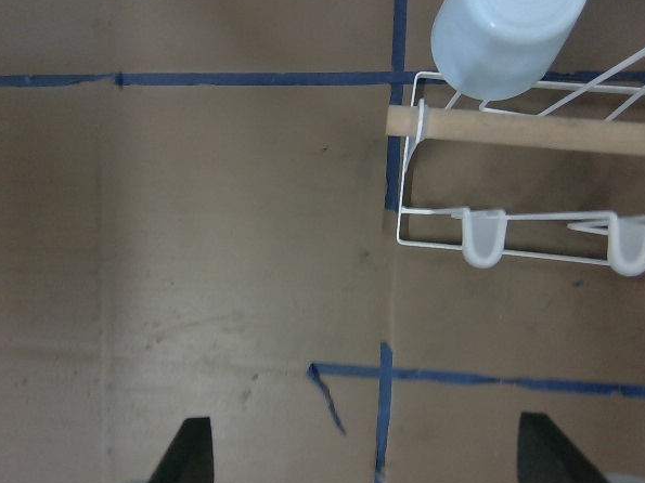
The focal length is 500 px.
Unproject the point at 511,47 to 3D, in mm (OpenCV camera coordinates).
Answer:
(90, -93, 241)

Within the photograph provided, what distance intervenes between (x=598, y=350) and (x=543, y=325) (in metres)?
0.046

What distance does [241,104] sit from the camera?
0.417 m

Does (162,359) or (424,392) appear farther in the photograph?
(162,359)

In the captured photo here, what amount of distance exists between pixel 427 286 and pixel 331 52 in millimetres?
203

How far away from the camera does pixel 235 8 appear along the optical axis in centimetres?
41.3

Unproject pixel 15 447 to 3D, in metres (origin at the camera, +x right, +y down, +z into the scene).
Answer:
(-0.288, 0.194, 0.470)

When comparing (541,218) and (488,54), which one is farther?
(541,218)

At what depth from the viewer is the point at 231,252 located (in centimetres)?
42.7

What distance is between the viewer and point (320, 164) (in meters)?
0.411

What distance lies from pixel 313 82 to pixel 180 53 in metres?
0.116

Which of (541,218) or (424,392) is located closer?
(541,218)

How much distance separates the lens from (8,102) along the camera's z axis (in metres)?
0.447

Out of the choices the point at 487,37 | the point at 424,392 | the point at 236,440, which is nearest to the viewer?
the point at 487,37

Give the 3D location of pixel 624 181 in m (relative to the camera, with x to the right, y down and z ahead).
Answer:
(0.228, -0.045, 0.378)

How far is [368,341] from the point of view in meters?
0.415

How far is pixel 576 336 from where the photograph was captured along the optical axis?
391 millimetres

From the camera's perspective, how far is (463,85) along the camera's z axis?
0.974 ft

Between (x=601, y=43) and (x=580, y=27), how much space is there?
0.064 ft

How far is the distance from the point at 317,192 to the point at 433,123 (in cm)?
19.8

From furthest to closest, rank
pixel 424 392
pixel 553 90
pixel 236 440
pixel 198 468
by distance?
pixel 236 440 → pixel 424 392 → pixel 553 90 → pixel 198 468

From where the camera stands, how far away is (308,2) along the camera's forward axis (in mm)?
404

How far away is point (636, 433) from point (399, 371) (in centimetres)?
18.9
